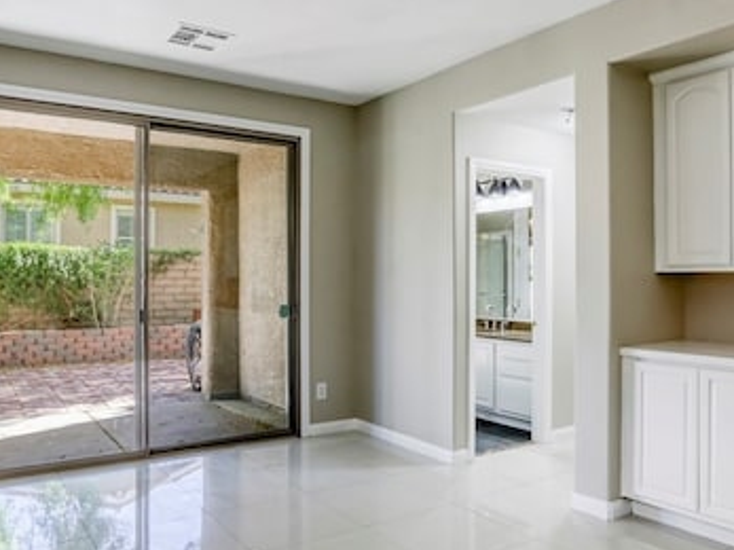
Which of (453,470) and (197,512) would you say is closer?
(197,512)

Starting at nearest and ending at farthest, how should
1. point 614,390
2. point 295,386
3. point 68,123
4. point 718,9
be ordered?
point 718,9
point 614,390
point 68,123
point 295,386

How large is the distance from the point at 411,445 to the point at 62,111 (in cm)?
337

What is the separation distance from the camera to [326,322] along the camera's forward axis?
532 cm

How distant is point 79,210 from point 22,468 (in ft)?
5.58

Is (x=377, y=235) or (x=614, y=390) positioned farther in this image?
(x=377, y=235)

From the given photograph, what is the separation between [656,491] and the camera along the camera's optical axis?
3316 mm

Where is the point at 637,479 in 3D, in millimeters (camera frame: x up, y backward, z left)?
(-1066, -3396, -1417)

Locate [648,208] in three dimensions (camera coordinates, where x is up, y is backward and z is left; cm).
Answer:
(37, -355, -155)

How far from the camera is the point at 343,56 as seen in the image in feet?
13.8

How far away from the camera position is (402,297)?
494 centimetres

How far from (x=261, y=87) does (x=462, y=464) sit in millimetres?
3134

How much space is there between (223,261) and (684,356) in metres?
3.21

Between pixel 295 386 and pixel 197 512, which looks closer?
pixel 197 512

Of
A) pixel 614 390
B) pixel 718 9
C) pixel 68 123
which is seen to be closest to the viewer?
pixel 718 9

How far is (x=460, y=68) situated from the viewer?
4.36m

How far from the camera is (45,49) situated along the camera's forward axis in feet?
13.5

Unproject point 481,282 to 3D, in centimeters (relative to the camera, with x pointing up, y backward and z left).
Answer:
(-7, -632, -112)

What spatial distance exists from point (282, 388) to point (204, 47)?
2647mm

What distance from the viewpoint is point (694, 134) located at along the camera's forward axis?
3360mm

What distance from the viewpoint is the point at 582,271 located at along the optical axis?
352cm

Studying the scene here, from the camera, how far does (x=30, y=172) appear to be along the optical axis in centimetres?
425

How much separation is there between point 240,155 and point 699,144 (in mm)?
3214
